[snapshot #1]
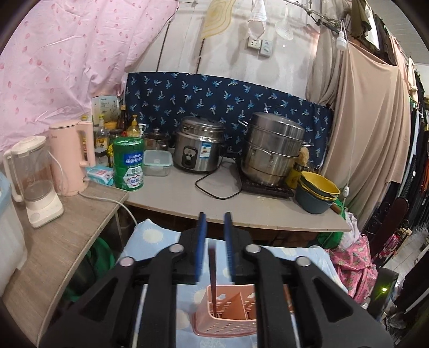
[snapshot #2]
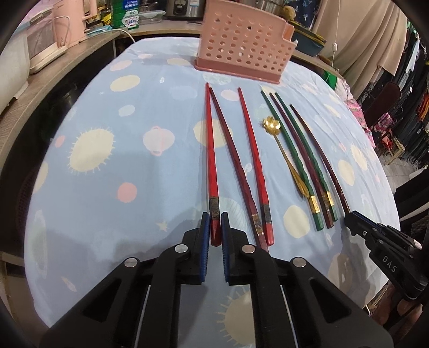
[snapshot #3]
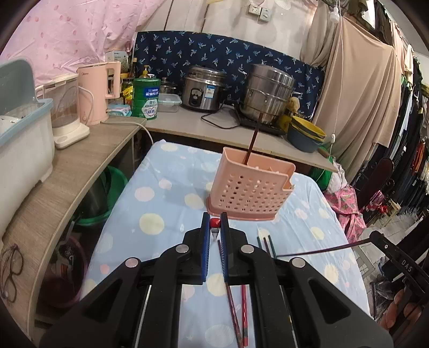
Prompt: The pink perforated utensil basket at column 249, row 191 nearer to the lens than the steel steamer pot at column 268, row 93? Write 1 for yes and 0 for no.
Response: 1

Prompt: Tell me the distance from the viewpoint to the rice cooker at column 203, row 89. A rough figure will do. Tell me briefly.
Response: 81 cm.

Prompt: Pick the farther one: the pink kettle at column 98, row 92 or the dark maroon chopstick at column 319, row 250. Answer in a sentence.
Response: The pink kettle is further.

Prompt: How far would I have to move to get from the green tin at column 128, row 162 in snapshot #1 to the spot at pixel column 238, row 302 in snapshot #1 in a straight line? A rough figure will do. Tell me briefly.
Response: approx 53 cm

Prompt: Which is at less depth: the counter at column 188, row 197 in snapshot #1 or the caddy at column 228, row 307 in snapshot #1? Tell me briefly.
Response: The caddy, I think.

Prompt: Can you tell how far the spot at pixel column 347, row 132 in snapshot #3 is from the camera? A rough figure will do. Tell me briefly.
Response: Looks like 102 cm.

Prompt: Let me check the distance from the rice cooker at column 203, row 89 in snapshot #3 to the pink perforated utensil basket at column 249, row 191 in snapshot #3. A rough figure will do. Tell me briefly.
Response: About 70 cm, straight-line.

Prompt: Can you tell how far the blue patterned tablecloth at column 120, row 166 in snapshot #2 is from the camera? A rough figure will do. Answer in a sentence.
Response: The depth is 14 cm.

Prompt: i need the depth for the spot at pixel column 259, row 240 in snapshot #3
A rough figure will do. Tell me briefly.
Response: Roughly 34 cm from the viewpoint.

